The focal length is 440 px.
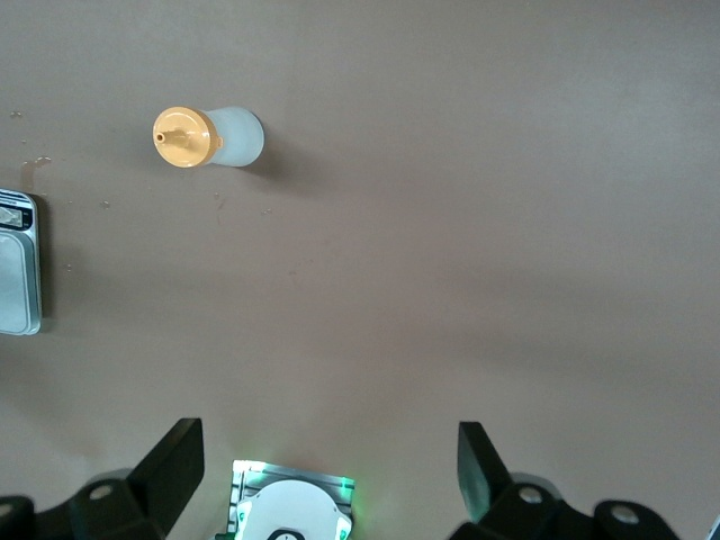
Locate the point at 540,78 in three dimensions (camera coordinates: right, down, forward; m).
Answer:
(0.209, -0.228, 0.509)

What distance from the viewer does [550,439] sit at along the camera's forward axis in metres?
0.656

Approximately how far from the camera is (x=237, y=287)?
1.978 ft

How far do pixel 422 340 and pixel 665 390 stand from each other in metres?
0.362

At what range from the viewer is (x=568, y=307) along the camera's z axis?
0.592 m

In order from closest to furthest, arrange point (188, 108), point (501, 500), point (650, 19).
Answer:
point (501, 500), point (188, 108), point (650, 19)

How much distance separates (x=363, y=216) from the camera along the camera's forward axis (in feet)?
1.859

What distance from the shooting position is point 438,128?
1.741ft

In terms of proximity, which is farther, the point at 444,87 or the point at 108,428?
the point at 108,428

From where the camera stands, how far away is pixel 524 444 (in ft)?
2.169

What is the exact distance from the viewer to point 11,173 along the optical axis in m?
0.568

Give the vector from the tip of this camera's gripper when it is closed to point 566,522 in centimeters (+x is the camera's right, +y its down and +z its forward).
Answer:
(5.8, -0.2, -6.4)

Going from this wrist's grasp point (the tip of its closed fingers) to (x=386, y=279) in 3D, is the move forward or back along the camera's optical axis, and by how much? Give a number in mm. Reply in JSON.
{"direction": "forward", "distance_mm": 427}

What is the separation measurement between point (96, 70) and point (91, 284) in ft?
0.927

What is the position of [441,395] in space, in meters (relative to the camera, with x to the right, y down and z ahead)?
(0.116, 0.182, 0.641)

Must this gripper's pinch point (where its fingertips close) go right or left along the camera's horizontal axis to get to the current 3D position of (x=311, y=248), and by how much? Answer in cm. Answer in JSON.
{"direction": "left", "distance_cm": 5.8}

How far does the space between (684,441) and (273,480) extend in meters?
0.635

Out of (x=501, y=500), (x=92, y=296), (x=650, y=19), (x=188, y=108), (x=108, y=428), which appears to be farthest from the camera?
(x=108, y=428)

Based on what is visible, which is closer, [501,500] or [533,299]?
[501,500]

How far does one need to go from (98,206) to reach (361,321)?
1.267ft

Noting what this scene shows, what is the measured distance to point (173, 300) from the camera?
61.3cm

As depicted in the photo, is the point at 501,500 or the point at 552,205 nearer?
the point at 501,500

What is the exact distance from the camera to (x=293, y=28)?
1.652 feet

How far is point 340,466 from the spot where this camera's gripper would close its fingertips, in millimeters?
580

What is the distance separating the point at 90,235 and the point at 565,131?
2.075ft

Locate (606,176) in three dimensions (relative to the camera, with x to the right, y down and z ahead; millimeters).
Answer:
(305, -120, 539)

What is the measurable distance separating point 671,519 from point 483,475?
812 millimetres
